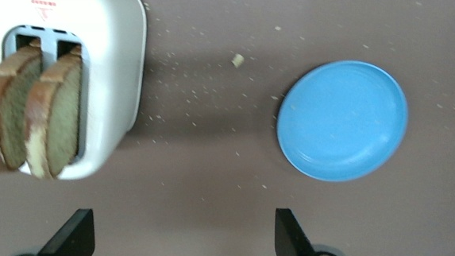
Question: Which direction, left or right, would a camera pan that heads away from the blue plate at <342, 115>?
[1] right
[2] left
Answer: [2]

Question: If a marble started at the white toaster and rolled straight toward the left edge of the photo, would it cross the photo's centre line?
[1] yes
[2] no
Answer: [2]

